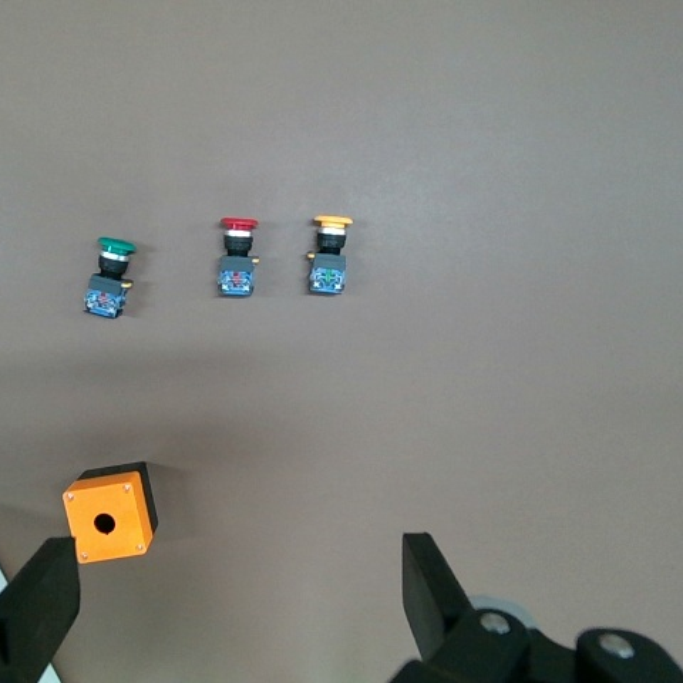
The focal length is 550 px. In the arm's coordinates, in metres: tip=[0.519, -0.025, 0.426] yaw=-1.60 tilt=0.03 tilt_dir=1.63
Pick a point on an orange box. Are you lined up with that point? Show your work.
Orange box: pixel (110, 508)
Going straight down, the gripper lands at: (272, 351)
Gap right in the image: about -0.166 m
Gap up in the image: about -0.152 m
Image right, in the arm's axes = (cos(yaw), sin(yaw)) = (cos(-1.60), sin(-1.60)) = (-0.029, -1.000)
Image up, in the arm's axes = (-sin(yaw), cos(yaw)) = (1.000, -0.029)
Move = gap right * image right + gap up * image up = -0.166 * (-0.029, -1.000) + (-0.152) * (1.000, -0.029) = (-0.147, 0.170) m
Goal = tip + move = (0.519, -0.025) + (-0.147, 0.170) = (0.372, 0.145) m
Distance to move = sqrt((-0.147)^2 + 0.170^2) = 0.225 m
Lined up (within 0.02 m)? 0.225 >= 0.02, so no
